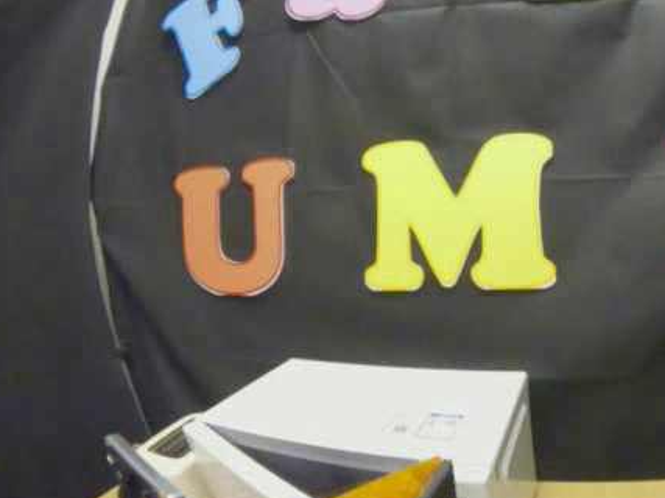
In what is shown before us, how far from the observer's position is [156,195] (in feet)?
3.788

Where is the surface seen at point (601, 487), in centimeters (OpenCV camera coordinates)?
(39.0, 44.3, 62.6)

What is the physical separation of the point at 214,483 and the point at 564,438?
603 millimetres

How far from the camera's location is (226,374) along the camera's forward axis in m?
1.106

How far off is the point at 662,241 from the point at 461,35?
552 mm

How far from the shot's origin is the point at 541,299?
2.534 ft

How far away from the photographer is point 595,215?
724 mm

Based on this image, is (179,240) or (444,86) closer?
(444,86)

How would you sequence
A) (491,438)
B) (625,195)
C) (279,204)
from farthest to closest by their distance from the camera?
(279,204), (625,195), (491,438)

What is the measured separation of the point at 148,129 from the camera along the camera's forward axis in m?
1.158

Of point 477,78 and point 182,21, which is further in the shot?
point 182,21

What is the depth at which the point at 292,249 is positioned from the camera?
98.4 centimetres

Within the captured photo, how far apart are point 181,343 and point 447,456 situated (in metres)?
0.845

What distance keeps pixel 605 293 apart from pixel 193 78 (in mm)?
1015

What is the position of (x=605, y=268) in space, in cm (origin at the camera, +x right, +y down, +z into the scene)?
(43.4, 3.4, 71.4)

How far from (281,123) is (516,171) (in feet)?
1.564

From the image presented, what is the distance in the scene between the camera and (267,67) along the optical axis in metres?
0.989

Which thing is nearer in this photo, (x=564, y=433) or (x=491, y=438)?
(x=491, y=438)

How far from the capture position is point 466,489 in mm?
423

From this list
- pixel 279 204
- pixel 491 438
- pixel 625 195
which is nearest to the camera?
pixel 491 438

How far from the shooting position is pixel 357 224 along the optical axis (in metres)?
0.927

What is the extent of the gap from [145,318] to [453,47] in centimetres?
99.1

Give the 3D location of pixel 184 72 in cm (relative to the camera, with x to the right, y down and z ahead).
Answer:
(-39.3, -45.0, 109.5)
